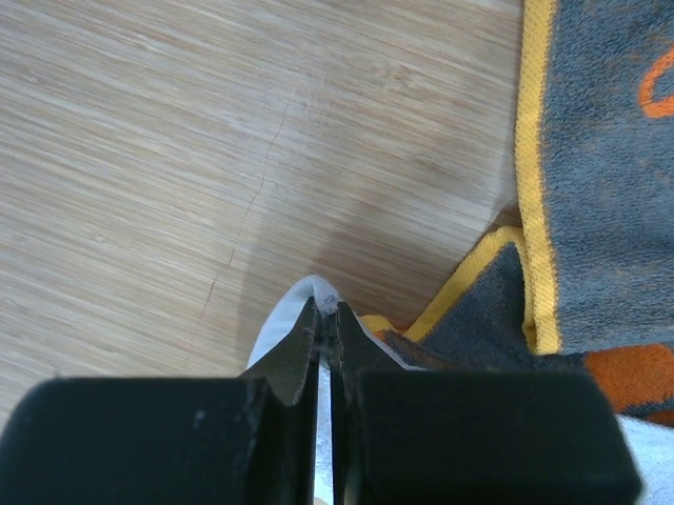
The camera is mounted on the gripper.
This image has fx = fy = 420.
- Give me the range from the camera to the spot at pixel (x=171, y=52). Report lengths in millimetres. Answer in JSON.
- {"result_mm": 151}
- What's the camera's distance to the spot at pixel (x=477, y=279) in millimetres? Answer in JSON.
- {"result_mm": 171}
- What depth does the camera see the spot at pixel (x=57, y=241) at in millimetres? Answer in JSON.
- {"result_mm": 217}
- Which of the spot at pixel (x=263, y=253) and the spot at pixel (x=548, y=106) is at the front, depth-wise? Answer in JSON.
- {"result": "spot at pixel (x=548, y=106)"}
- The spot at pixel (x=657, y=37) is how far from the camera in millimetres? Answer in JSON.
- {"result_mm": 117}
- Camera-to-spot at pixel (x=339, y=274) range in millimetres? Answer in JSON.
- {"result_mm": 190}
- what's the real distance the spot at pixel (x=57, y=241) to the spot at pixel (x=548, y=106)
Report lengths in millimetres. Answer in JSON.
- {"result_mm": 237}
- Measure the straight-line distance from the spot at pixel (x=263, y=253) to the spot at pixel (x=657, y=37). Report lengths in millimetres. Answer in JSON.
- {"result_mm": 159}
